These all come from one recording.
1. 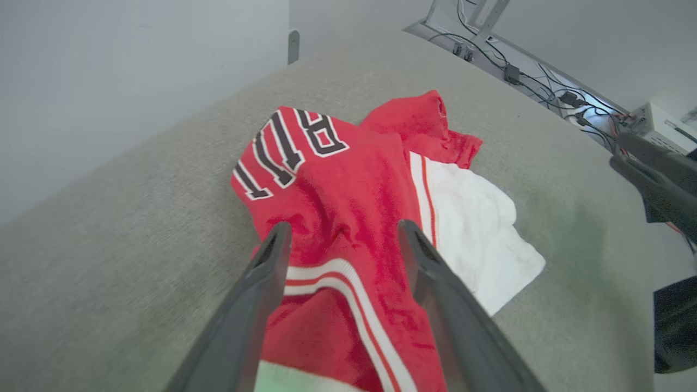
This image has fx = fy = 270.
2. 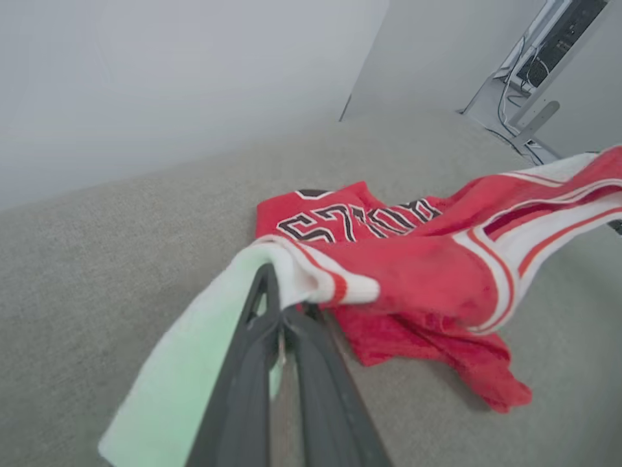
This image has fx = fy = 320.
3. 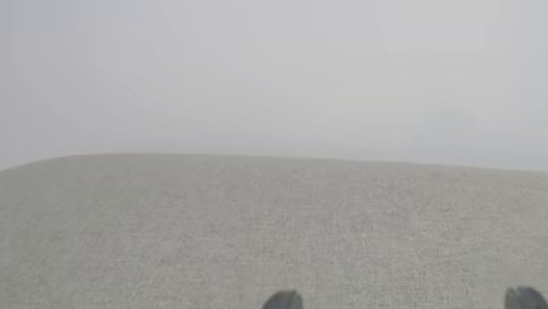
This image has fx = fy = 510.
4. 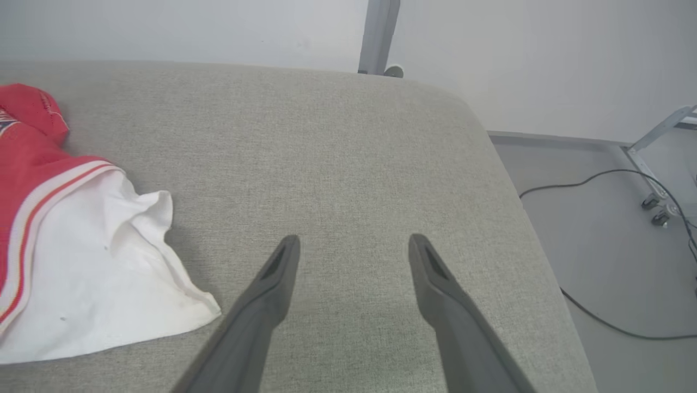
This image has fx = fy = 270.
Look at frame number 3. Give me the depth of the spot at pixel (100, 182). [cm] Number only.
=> 47.5
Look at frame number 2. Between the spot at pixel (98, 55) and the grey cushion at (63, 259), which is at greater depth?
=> spot at pixel (98, 55)
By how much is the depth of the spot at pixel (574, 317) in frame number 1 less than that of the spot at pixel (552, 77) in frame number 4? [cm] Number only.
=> 35.0
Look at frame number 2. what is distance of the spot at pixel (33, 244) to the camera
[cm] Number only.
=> 22.9
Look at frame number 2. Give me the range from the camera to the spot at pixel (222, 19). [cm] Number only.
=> 36.7
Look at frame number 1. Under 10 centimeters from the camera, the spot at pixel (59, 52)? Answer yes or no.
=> No
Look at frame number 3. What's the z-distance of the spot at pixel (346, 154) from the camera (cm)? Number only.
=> 66.7
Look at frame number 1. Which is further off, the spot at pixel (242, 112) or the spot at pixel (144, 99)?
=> spot at pixel (144, 99)
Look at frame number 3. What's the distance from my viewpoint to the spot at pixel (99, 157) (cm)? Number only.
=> 54.6
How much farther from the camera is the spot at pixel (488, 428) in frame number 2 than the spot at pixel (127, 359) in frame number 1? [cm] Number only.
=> 10.5
